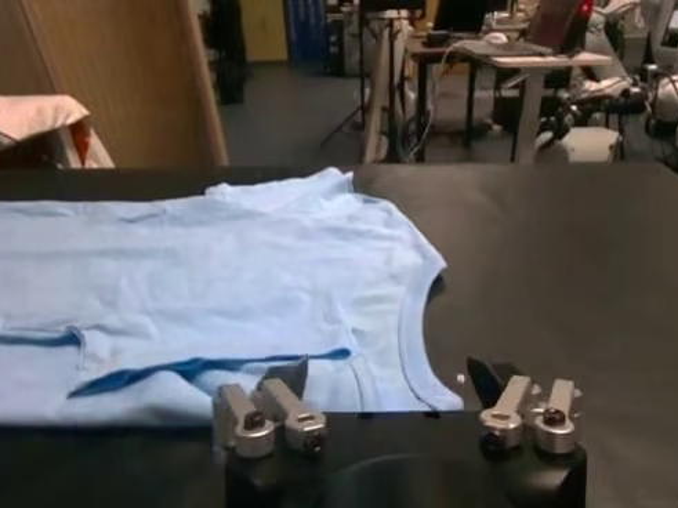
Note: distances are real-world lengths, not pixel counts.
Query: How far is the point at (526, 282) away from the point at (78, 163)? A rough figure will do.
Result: The 3D distance between the point at (526, 282) and the point at (78, 163) comes to 1.28 m.
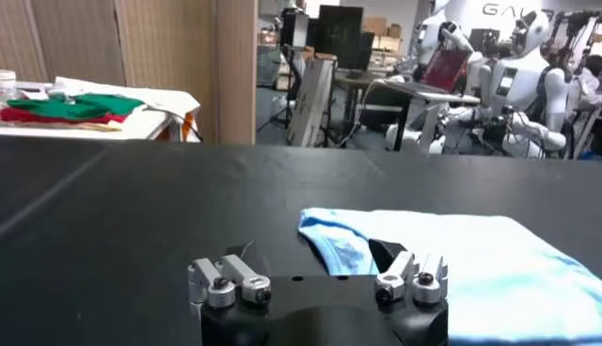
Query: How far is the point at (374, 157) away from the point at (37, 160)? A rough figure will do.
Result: The 3D distance between the point at (374, 157) and the point at (37, 160) comes to 0.63 m.
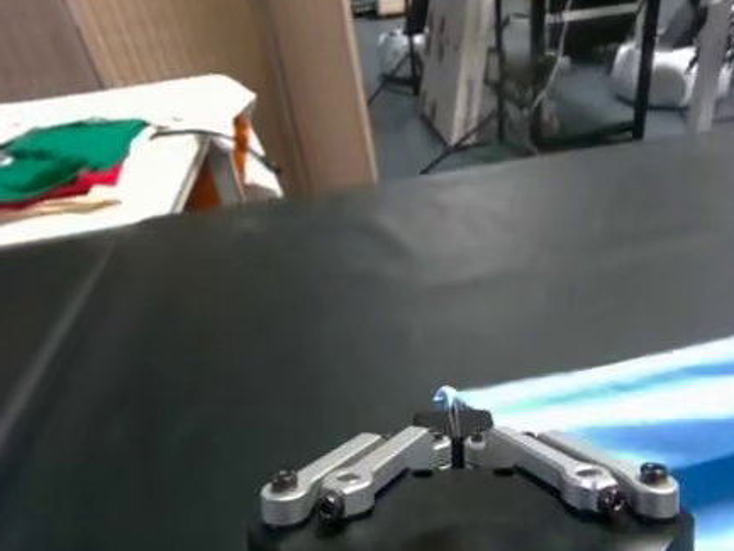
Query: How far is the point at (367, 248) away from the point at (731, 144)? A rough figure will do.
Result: The 3D distance between the point at (367, 248) and the point at (731, 144) comes to 0.38 m.
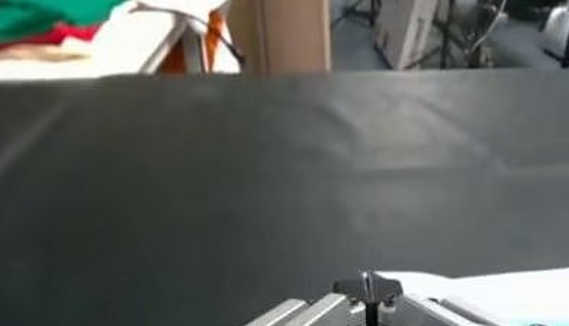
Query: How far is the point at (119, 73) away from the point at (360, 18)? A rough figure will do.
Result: The 3D distance between the point at (119, 73) and the point at (360, 18) comes to 3.28 m.
